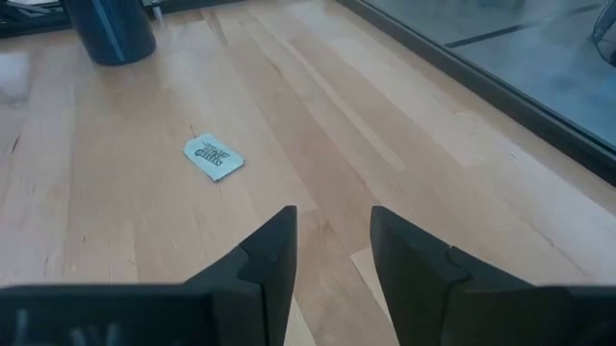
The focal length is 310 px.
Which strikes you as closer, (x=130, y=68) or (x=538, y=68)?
(x=130, y=68)

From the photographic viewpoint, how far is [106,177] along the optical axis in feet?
0.92

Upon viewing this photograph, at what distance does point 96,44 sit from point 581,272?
0.55 m

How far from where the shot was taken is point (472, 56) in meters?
2.39

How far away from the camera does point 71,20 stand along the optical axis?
0.38 meters

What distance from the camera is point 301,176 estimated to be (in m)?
0.28

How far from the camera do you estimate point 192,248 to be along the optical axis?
9.17 inches

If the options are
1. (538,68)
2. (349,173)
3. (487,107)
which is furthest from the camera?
(538,68)

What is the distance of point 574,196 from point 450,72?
205mm

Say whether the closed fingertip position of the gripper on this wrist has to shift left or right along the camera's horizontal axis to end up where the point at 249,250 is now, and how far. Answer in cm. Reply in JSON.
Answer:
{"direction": "left", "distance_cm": 2.4}

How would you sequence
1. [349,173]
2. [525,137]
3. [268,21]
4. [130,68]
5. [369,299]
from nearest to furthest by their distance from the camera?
[369,299] → [349,173] → [525,137] → [130,68] → [268,21]

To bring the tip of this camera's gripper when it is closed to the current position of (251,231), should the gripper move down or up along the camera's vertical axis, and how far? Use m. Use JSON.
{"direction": "down", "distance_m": 0.026}

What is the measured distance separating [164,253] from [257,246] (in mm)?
188

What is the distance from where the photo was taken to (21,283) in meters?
0.21

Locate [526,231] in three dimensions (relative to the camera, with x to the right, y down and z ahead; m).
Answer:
(0.171, 0.045, 0.246)

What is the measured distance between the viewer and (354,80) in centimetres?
39.4

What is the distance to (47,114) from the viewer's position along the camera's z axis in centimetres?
34.3

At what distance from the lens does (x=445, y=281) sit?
6.0cm

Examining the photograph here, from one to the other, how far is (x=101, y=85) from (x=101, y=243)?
0.24 m

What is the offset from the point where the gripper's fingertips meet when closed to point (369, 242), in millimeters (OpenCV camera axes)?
(34, 34, 129)

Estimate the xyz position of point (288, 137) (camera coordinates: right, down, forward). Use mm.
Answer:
(-22, -36, 318)

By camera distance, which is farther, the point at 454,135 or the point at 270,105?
the point at 270,105

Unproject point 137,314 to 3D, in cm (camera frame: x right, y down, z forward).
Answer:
(-2.0, 1.6, 3.6)

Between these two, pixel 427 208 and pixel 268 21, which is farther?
pixel 268 21

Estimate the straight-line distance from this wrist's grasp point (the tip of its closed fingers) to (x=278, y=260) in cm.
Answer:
4.3

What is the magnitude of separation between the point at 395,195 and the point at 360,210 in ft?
0.12

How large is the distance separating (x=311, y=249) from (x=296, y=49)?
0.32 m
